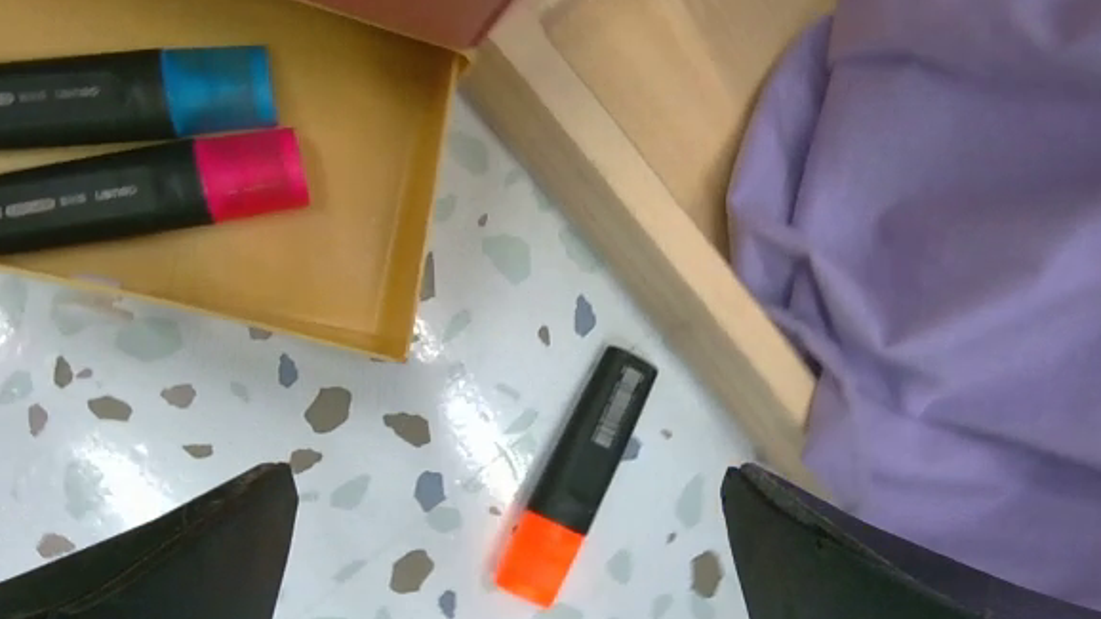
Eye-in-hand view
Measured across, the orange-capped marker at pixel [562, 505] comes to 1.0 in.
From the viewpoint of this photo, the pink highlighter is 9.5 in away.
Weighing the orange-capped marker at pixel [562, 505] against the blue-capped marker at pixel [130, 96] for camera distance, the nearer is the blue-capped marker.
